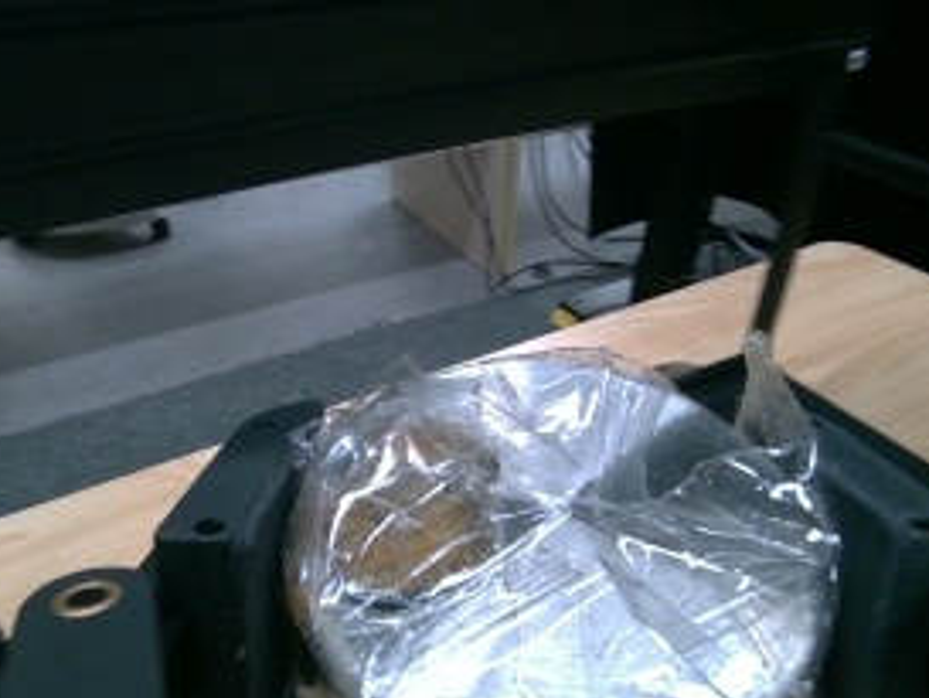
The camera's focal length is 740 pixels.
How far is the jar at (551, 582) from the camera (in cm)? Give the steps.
Real size ≈ 5.3 cm
Opposite edges: (287, 582), (835, 582)
Size in the image = 835 - 287 = 548 px
Depth = focal length · real size / size in the image = 740 · 5.3 / 548 = 7.2 cm
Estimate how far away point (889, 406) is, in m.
0.393
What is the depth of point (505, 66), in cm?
21.1
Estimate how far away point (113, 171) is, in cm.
17.6
